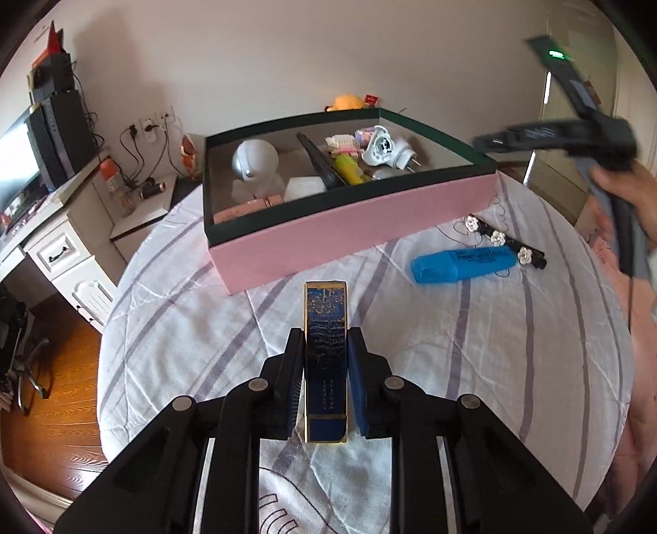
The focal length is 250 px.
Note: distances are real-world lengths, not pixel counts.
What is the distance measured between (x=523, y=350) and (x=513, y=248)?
101 mm

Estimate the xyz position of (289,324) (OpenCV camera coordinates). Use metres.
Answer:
(-0.021, 0.034, 0.156)

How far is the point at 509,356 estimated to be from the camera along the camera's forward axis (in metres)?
0.13

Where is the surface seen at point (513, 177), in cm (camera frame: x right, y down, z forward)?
(199.5, -96.8, 195.3)

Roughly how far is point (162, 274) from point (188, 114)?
1.12 metres

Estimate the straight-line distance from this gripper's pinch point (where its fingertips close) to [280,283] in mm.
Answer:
64

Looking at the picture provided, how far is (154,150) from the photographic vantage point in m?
0.91

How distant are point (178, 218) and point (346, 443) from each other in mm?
271

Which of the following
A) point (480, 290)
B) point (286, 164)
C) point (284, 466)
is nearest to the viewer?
point (284, 466)

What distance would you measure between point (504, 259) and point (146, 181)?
1.32 m

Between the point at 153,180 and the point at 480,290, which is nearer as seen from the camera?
the point at 480,290

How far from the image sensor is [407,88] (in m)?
1.19

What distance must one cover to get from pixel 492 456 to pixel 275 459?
0.10m

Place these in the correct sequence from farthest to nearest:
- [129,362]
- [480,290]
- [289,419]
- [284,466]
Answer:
[480,290] > [129,362] > [284,466] > [289,419]

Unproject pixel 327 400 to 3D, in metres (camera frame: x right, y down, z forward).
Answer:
(0.002, 0.056, 0.099)

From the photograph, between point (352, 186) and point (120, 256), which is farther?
point (120, 256)

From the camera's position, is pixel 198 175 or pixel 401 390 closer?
pixel 401 390

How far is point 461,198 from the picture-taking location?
21.0cm

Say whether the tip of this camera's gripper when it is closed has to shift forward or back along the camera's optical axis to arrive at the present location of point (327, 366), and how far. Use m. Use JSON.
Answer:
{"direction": "back", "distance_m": 0.027}

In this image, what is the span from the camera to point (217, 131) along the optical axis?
101.4 cm

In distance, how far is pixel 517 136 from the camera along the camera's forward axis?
0.14 meters

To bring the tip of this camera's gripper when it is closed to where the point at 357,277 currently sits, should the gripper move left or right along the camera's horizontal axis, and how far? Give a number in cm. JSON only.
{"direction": "right", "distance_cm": 2.5}

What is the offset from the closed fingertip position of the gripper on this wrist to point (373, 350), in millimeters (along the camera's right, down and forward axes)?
(30, 12, 11)

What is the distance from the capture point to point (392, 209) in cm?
18.4

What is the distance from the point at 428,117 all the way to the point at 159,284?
5.972 ft

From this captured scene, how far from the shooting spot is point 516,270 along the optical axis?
177 millimetres

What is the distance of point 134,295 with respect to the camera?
175 mm
